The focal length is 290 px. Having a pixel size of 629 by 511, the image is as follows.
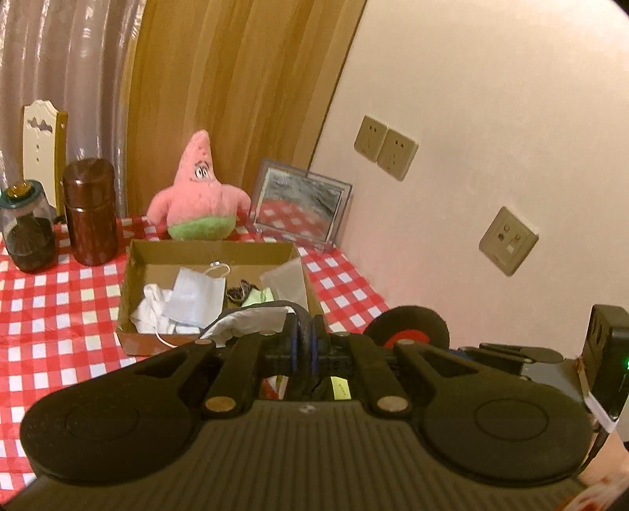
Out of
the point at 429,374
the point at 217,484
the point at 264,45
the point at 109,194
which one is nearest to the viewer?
the point at 217,484

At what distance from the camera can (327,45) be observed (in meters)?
0.60

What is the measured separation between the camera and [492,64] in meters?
0.36

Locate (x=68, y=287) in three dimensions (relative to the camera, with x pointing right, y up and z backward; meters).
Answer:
(-0.455, -0.075, -0.421)

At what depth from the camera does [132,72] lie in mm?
425

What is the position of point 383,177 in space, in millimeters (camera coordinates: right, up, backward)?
(172, 158, -625)

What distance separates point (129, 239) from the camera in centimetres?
57.4

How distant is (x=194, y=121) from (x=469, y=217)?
1.958ft

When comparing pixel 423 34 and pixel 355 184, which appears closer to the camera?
pixel 423 34

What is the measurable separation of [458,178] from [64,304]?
2.492ft

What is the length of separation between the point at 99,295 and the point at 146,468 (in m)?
0.54

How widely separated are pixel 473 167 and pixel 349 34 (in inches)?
18.59

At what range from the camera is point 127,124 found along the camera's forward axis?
19.38 inches

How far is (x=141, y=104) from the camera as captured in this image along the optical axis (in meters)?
0.48

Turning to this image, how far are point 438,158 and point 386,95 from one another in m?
0.20

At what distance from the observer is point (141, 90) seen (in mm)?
461

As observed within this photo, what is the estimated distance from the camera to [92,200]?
415mm

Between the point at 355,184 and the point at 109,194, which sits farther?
the point at 355,184

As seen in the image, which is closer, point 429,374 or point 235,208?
point 429,374

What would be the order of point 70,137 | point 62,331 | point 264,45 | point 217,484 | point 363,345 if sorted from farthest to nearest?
point 70,137
point 264,45
point 62,331
point 363,345
point 217,484

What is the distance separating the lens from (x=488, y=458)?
0.119 feet

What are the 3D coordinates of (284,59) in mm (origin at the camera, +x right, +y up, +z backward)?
(-52, 439, -577)

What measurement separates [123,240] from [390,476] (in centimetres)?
68.1
